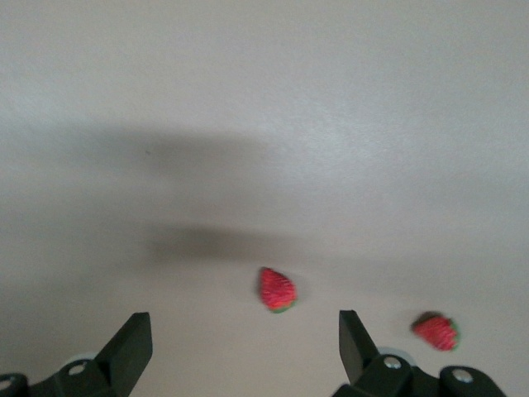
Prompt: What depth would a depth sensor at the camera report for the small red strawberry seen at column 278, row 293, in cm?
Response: 27.0

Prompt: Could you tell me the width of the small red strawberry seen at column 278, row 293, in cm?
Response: 3.1

